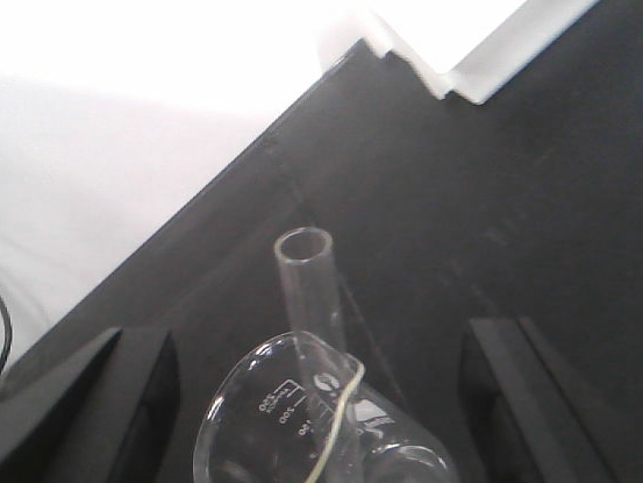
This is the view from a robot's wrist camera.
Query: Taking depth into account, what's the distance between the spot at (509, 77) and the spot at (144, 217)? Measure in cm.
Result: about 44.9 cm
Query: Taking depth into account, what's the distance between the spot at (208, 225) and the spot at (38, 185)? Measure in cm.
Result: about 19.0 cm
Query: Taking depth into account, what's the distance between the spot at (133, 322) and the spot at (614, 277)? Measure in cm.
Result: about 47.9 cm
Query: distance from camera to the spot at (28, 160)? Measure in cm.
Result: about 61.6 cm
